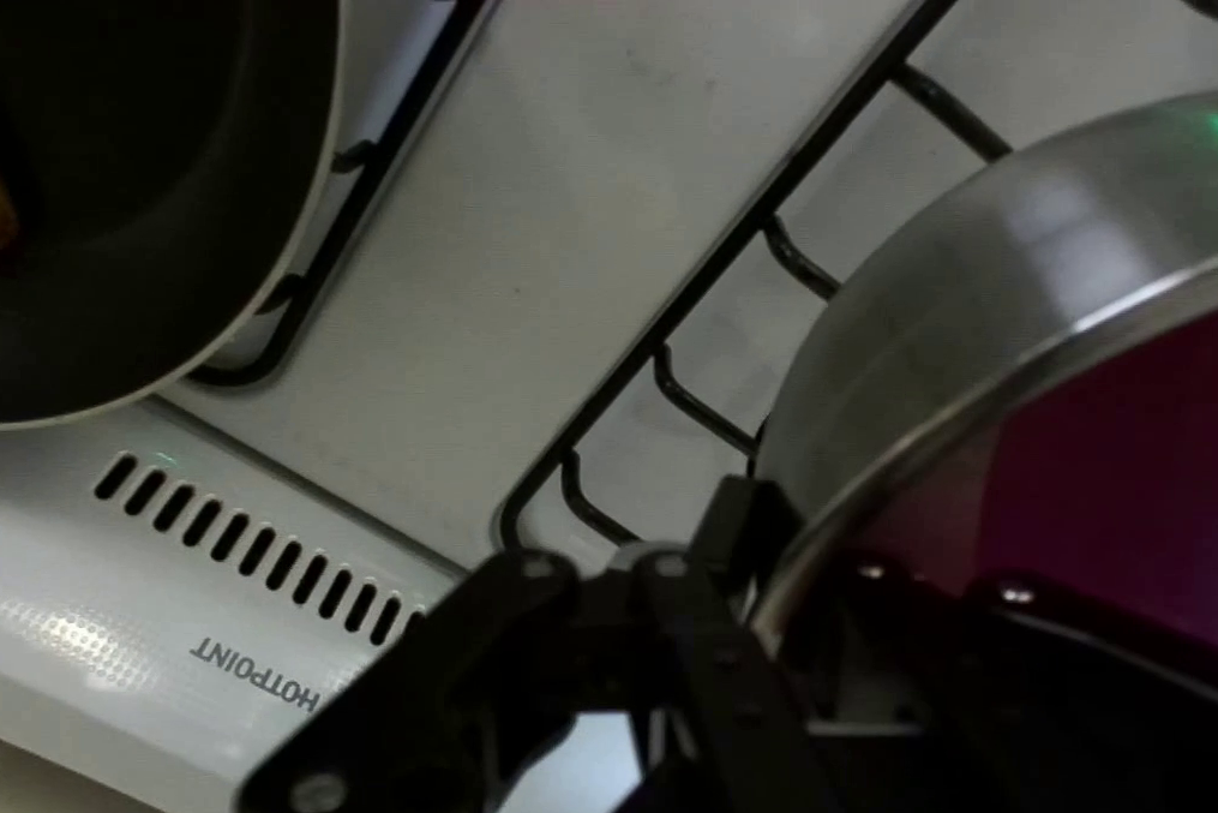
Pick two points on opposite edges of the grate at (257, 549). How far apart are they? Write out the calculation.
True size ≈ 2.2 cm
Edges: (243, 578), (271, 525)
Apparent size = √((271 − 243)² + (578 − 525)²) = 60 px
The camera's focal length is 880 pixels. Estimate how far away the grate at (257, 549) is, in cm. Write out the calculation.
Depth = focal length × true size / apparent size = 880 × 2.2 / 60 = 32.3 cm
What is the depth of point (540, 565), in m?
0.13
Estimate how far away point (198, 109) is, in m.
0.25
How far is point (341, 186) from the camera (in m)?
0.29
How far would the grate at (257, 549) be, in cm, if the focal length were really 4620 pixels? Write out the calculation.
Depth = focal length × true size / apparent size = 4620 × 2.2 / 60 = 169.4 cm
